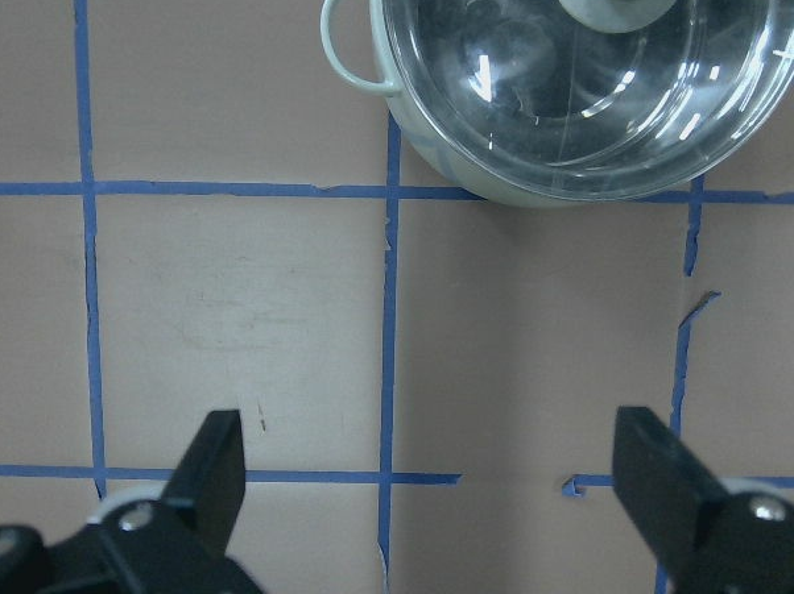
How big is the sideways gap from the hand to the lid, and which way? 10.9 cm to the right
Tell me how much farther the gripper must advance to line up with the lid. 28.5 cm
